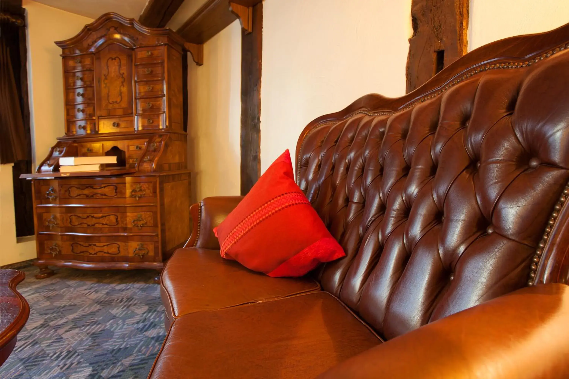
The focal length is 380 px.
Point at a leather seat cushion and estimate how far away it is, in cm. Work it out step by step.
Pixel: (219, 283)
Edges: (160, 281), (318, 287)
Apparent span = sqrt((318 - 160)**2 + (287 - 281)**2) = 158 px
Actual span ~ 57.3 cm
Distance from the camera = focal length * actual span / apparent span = 380 * 57.3 / 158 = 137.8 cm
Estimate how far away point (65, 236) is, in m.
2.514
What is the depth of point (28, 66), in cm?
286.1
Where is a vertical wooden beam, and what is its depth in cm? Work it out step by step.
Pixel: (251, 101)
Edges: (246, 193), (258, 4)
Apparent span = sqrt((258 - 246)**2 + (193 - 4)**2) = 189 px
Actual span ~ 129.3 cm
Distance from the camera = focal length * actual span / apparent span = 380 * 129.3 / 189 = 260.0 cm
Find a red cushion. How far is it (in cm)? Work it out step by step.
Pixel: (277, 227)
Edges: (246, 195), (314, 267)
Apparent span = sqrt((314 - 246)**2 + (267 - 195)**2) = 99 px
Actual span ~ 37.2 cm
Distance from the camera = focal length * actual span / apparent span = 380 * 37.2 / 99 = 142.8 cm
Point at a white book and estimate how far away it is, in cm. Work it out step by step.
Pixel: (86, 160)
Edges: (59, 162), (116, 159)
Apparent span = sqrt((116 - 59)**2 + (162 - 159)**2) = 57 px
Actual span ~ 36.5 cm
Distance from the camera = focal length * actual span / apparent span = 380 * 36.5 / 57 = 243.3 cm
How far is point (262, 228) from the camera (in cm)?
142.4
